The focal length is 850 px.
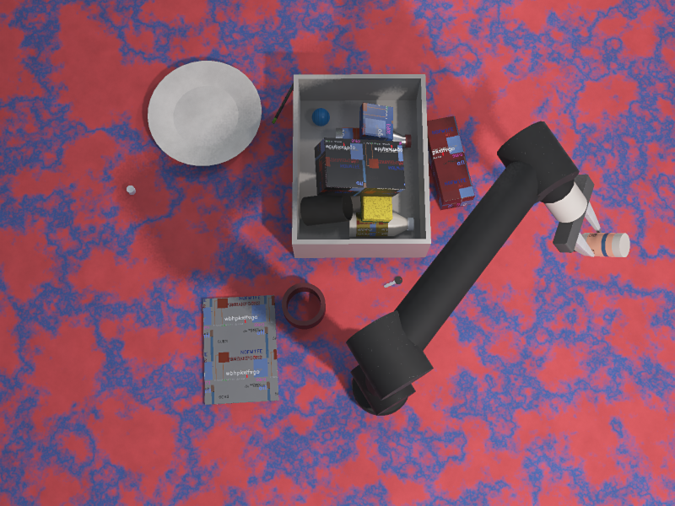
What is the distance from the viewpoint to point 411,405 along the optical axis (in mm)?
1873

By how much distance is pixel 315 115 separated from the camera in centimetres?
200.3

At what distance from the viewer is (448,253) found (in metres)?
1.366

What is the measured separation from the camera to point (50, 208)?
6.520 feet

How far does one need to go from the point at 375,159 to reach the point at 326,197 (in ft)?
0.474

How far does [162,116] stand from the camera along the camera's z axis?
2.033 m

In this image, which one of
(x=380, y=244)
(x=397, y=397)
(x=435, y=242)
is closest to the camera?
(x=397, y=397)

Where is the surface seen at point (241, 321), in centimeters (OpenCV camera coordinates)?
(-21.4, 15.4, 191.1)

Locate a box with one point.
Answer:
[359,167]

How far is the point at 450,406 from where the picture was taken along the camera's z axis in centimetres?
187.2

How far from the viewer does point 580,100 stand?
2.057 metres

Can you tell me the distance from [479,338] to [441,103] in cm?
57.5

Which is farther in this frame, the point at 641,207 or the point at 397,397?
the point at 641,207

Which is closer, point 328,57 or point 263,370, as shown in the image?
point 263,370

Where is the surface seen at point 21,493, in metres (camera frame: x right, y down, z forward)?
(-0.675, 0.515, 1.825)

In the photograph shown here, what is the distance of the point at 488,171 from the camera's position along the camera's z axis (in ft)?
6.597

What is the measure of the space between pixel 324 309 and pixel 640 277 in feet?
2.383

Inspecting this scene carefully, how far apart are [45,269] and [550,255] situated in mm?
1155
